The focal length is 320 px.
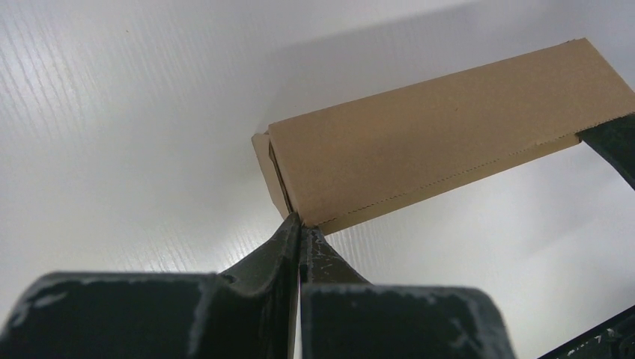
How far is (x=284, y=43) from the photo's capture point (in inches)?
8.61

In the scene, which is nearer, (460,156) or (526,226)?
(460,156)

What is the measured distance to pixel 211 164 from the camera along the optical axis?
0.720ft

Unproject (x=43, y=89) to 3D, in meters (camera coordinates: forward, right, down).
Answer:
(0.187, -0.161, -0.054)

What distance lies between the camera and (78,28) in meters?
0.187

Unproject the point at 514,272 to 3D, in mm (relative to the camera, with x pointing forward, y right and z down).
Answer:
(309, 191, 88)

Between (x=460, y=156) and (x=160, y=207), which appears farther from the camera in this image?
(x=160, y=207)

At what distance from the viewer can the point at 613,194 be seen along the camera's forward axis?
32.8 centimetres

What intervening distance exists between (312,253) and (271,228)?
0.146 m

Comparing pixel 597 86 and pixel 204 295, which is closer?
pixel 204 295

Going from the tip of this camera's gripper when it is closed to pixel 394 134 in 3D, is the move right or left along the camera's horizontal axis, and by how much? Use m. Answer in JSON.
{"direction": "right", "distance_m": 0.038}

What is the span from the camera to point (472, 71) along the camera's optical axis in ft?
0.494

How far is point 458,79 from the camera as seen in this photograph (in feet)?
0.486

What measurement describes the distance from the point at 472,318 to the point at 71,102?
23.7cm

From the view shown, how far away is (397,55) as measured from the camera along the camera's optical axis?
0.791 ft

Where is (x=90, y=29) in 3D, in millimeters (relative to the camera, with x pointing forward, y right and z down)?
(189, -133, -90)

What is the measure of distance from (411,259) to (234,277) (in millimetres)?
226

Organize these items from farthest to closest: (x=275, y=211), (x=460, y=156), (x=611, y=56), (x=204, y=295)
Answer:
(x=611, y=56)
(x=275, y=211)
(x=460, y=156)
(x=204, y=295)

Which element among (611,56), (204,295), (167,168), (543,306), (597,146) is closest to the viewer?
(204,295)

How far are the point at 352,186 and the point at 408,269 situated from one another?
0.179 meters

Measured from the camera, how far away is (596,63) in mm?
156

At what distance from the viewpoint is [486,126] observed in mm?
138

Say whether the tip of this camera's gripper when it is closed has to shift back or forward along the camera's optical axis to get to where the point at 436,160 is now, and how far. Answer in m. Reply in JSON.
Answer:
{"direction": "back", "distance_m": 0.019}

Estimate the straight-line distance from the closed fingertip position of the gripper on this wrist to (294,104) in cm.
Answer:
10.6

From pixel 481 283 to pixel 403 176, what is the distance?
0.232 meters

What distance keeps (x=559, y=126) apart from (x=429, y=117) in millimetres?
58

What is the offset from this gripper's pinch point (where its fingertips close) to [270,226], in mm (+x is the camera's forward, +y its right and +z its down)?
(88, -28, 16)
